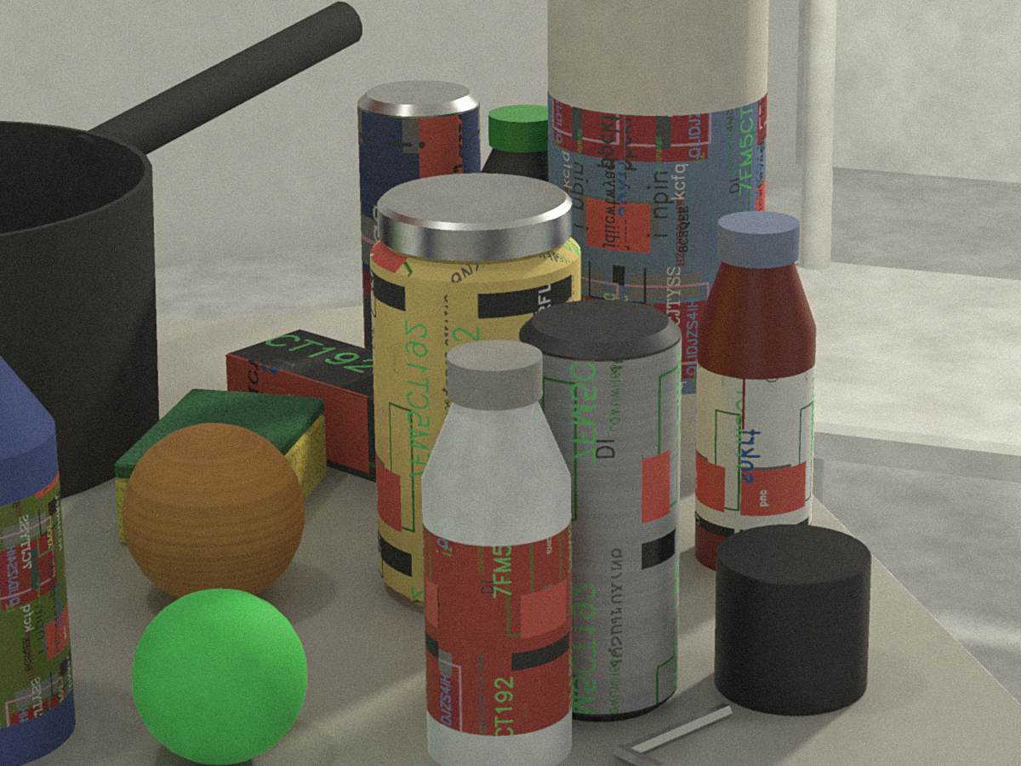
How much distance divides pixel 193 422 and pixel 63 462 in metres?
0.06

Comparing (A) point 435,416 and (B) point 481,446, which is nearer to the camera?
(B) point 481,446

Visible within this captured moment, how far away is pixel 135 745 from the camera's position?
928mm

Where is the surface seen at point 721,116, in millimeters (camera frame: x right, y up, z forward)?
(82, 104, 1093)

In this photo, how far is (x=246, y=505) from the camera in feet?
3.28

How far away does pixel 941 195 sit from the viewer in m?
4.44

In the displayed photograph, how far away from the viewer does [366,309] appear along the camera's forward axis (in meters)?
1.24

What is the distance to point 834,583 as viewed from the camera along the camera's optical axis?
92.8 centimetres

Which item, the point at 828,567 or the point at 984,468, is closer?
the point at 828,567

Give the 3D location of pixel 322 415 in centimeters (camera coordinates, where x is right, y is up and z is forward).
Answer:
(-7.6, -1.3, 114.5)

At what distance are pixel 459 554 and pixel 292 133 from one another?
10.818 feet

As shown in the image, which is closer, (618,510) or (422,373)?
(618,510)

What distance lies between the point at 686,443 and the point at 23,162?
336 millimetres

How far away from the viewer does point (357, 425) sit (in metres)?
1.15

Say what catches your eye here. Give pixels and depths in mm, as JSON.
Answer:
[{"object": "bottle", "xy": [754, 385], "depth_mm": 1027}, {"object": "hex key", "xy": [669, 736], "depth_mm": 922}]

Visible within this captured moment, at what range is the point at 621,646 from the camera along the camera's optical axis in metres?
0.93

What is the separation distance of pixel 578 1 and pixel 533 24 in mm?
3184

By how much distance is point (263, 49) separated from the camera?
1.30 meters
